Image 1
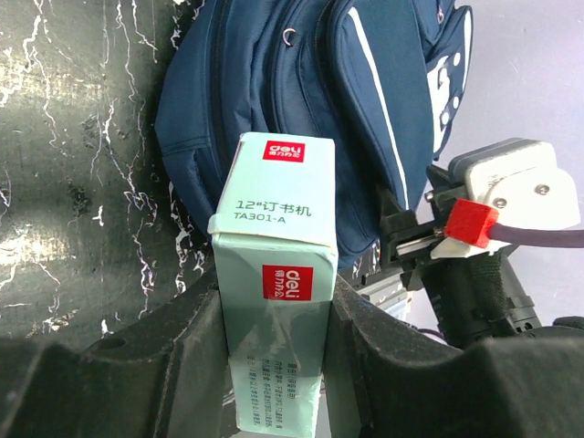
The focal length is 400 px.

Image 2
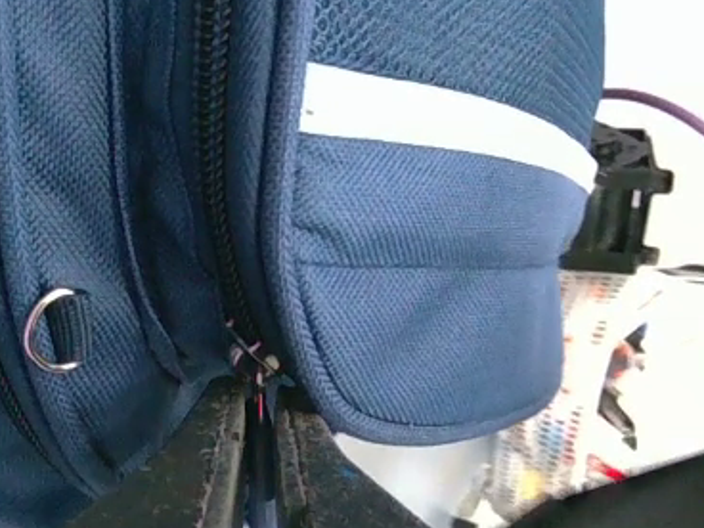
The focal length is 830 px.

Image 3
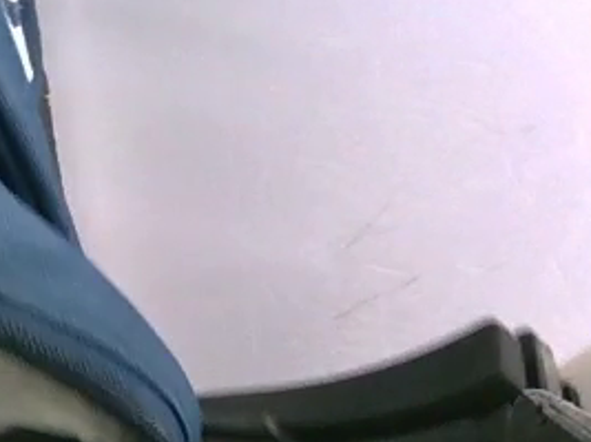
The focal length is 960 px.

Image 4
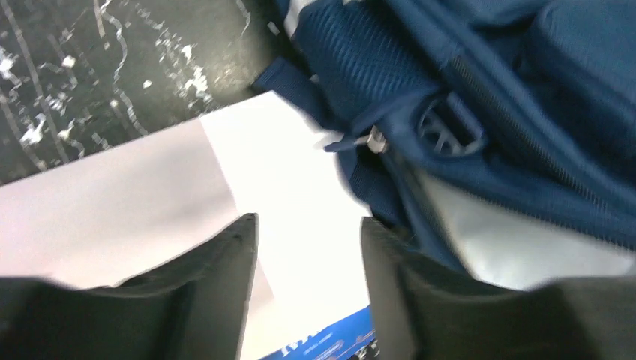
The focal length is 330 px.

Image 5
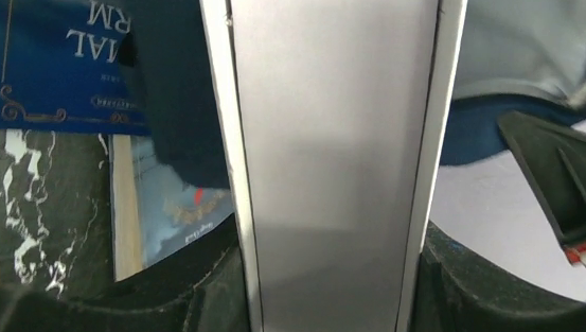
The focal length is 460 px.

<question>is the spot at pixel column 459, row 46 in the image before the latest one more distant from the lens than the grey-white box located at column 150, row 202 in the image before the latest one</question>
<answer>no</answer>
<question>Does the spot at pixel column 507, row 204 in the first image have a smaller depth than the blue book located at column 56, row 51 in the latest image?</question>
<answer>yes</answer>
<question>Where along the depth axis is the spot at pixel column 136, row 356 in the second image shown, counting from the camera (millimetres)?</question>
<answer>144</answer>
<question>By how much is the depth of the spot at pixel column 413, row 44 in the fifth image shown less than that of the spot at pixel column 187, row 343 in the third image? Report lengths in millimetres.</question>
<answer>622</answer>
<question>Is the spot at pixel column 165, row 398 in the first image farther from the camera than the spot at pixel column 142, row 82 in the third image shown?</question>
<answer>no</answer>
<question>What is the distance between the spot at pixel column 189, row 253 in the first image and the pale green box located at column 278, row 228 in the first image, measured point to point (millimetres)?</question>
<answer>296</answer>
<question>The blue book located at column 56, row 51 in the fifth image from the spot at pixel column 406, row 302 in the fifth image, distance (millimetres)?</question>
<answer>237</answer>
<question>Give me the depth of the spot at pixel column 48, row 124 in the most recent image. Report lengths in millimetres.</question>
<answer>261</answer>
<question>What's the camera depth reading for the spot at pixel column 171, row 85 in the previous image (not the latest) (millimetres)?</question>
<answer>236</answer>
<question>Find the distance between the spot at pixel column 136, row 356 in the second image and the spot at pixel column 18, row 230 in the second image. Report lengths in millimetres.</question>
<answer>34</answer>
